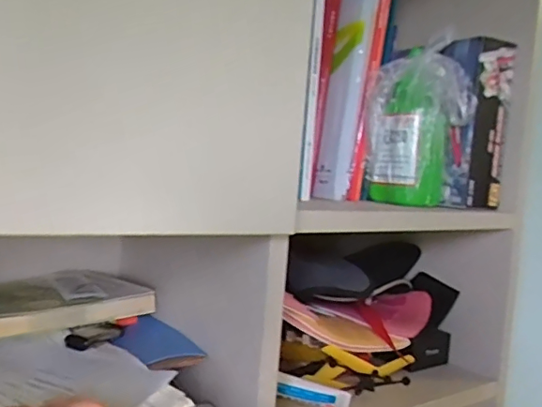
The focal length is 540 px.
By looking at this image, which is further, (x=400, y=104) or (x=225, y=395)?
(x=400, y=104)

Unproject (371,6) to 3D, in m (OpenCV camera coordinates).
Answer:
(0.112, -0.219, 0.595)

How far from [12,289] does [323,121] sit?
1.260 feet

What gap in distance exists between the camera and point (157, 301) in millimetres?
587

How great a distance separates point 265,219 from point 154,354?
192mm

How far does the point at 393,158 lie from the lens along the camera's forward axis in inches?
23.42

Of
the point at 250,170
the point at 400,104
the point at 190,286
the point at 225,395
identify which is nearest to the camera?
the point at 250,170

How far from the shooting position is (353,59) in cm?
59.9

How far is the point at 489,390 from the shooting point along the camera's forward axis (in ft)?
2.04

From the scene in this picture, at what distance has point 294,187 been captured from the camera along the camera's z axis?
1.340 feet

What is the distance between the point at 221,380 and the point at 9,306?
20.7 cm

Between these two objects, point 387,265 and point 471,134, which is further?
point 387,265

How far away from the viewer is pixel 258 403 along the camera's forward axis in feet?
1.43

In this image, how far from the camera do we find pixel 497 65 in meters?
0.57

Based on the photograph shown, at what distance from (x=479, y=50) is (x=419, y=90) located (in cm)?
7.5

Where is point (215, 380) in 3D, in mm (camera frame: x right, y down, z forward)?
(-51, 161, 490)

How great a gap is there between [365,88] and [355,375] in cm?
30.7

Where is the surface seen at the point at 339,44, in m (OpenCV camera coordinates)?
(0.079, -0.182, 0.617)

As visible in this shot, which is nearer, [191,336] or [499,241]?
[191,336]

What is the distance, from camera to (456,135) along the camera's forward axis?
59.2 centimetres

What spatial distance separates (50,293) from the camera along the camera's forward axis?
0.54 meters

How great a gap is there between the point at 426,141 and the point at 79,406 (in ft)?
1.43

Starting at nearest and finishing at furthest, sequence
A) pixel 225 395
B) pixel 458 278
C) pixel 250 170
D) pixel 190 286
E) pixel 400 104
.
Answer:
pixel 250 170, pixel 225 395, pixel 190 286, pixel 400 104, pixel 458 278
